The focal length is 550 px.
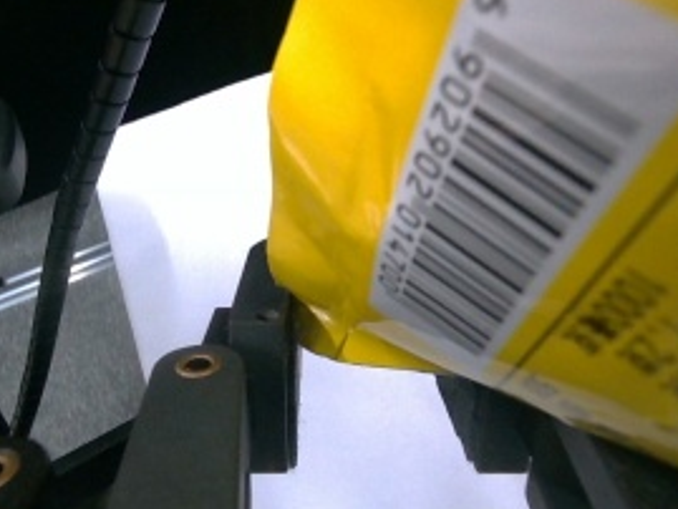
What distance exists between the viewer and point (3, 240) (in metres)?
1.213

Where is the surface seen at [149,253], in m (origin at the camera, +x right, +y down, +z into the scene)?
(-0.097, -0.001, 0.277)

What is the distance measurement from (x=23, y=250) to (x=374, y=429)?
1.207 metres

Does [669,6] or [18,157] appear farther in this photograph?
[18,157]

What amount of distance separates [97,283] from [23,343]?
0.184 m

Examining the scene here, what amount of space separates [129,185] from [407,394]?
0.652 feet

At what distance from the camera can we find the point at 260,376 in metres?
0.080

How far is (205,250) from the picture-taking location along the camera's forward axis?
0.274 m

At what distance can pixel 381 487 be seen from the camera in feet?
0.641

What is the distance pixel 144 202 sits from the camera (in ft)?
0.988

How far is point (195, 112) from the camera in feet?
1.142

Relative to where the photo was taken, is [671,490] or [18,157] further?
[18,157]

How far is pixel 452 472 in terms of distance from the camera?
196mm

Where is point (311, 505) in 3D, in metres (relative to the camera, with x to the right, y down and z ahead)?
(-0.010, 0.089, 0.195)

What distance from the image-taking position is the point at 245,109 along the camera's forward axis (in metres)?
0.343

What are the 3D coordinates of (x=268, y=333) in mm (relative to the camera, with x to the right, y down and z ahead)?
(-10, 12, 80)

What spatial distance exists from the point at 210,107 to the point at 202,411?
314mm

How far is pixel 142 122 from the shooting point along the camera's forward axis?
0.348 metres

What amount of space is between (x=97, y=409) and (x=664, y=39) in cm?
106.8
